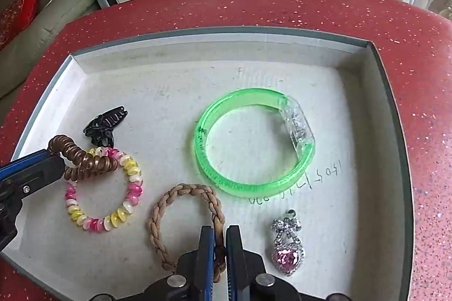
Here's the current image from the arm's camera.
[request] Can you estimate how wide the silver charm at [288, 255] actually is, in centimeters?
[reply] 1.5 cm
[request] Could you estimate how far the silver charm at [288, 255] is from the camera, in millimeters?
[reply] 119 mm
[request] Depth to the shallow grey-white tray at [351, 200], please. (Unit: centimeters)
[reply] 13.0 cm
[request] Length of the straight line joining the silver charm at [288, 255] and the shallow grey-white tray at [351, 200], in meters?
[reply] 0.053 m
